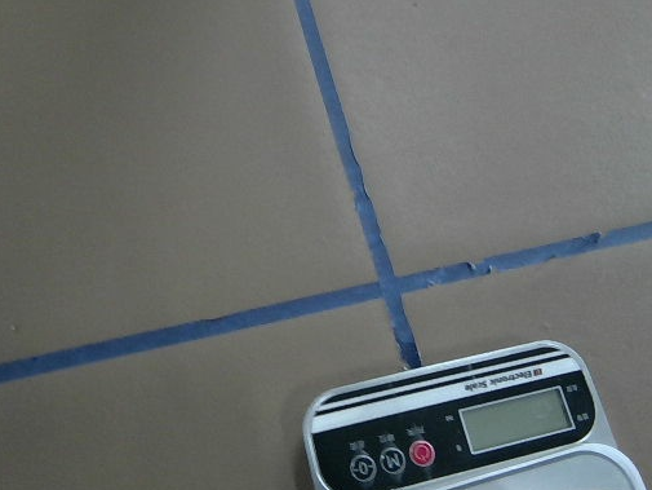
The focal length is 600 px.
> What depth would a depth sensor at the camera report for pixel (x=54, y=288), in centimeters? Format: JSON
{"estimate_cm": 33.5}
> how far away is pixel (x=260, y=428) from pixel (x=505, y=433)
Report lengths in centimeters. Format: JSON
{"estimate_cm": 12.6}
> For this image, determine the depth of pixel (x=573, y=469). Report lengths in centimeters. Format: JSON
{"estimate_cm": 29.0}
